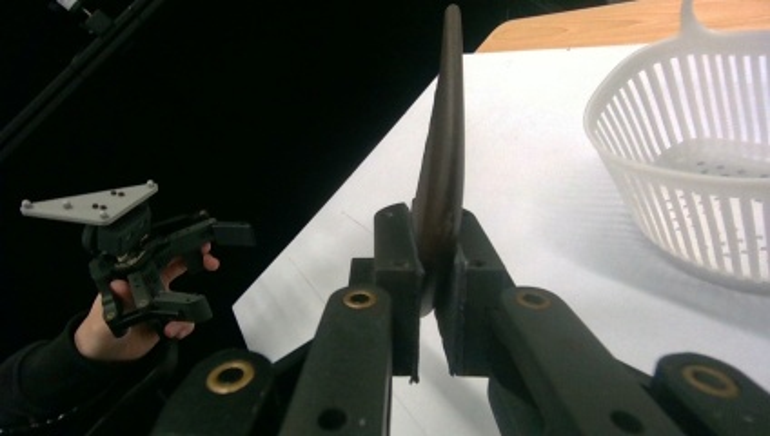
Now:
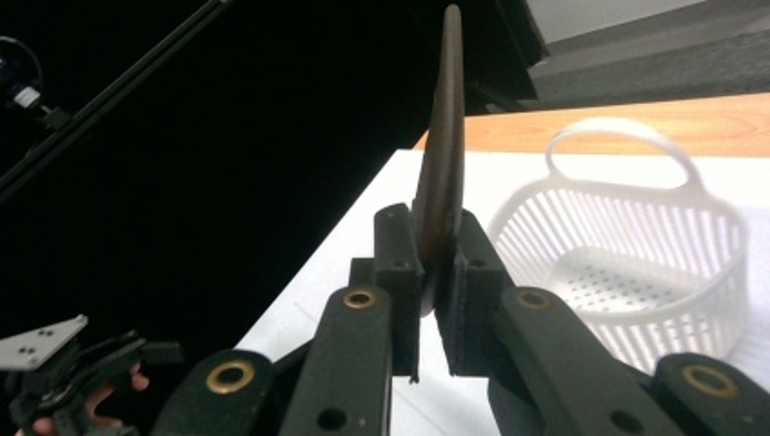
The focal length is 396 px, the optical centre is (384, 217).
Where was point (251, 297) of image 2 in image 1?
[292, 218]
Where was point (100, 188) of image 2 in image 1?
[145, 99]
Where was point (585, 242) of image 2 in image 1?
[702, 131]
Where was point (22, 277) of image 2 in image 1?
[79, 184]
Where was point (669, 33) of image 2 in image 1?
out of view
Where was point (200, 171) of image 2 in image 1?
[242, 86]
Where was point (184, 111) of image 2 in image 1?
[224, 20]
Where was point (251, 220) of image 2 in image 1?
[292, 140]
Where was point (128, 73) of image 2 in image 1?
out of view
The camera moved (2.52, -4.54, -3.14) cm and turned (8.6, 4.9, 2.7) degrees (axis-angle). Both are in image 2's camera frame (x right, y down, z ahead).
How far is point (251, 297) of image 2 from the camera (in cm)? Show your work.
Same point in image 1: (292, 218)
Lens distortion: small
Corrected for the turn = (292, 218) rotated by (-8.6, -4.9, -2.7) degrees = (256, 284)
Disparity in y = 284 - 297 = -13 px
Pixels from centre = 284 - 217 = 67 px
Depth = (focal length × move down - pixels from centre × move ahead) / disparity = (396 × (-4.54) - 67 × (-3.14)) / (-13) = (-1797.84 - (-210.38)) / (-13) = -1587.46 / (-13) = 122.1 cm
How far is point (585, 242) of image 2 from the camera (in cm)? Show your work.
Same point in image 1: (702, 131)
Lens distortion: small
Corrected for the turn = (702, 131) rotated by (-8.6, -4.9, -2.7) degrees = (641, 182)
Disparity in y = 182 - 242 = -60 px
Pixels from centre = 182 - 217 = -35 px
Depth = (focal length × move down - pixels from centre × move ahead) / disparity = (396 × (-4.54) - (-35) × (-3.14)) / (-60) = (-1797.84 - 109.9) / (-60) = -1907.74 / (-60) = 31.8 cm
